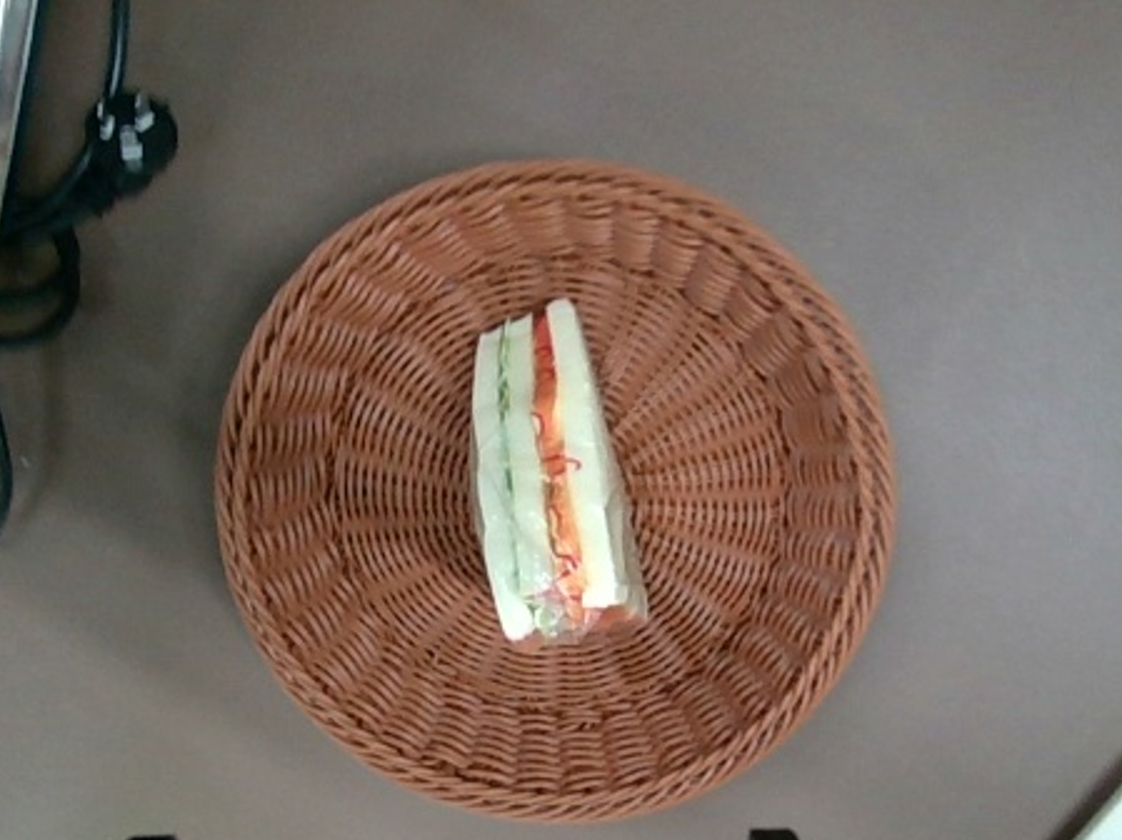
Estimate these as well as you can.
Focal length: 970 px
true distance the sandwich near [553, 478] to the basket near [331, 488]	14.2 cm
the basket real width	29.6 cm
farther from camera (the sandwich vs the basket)	the basket
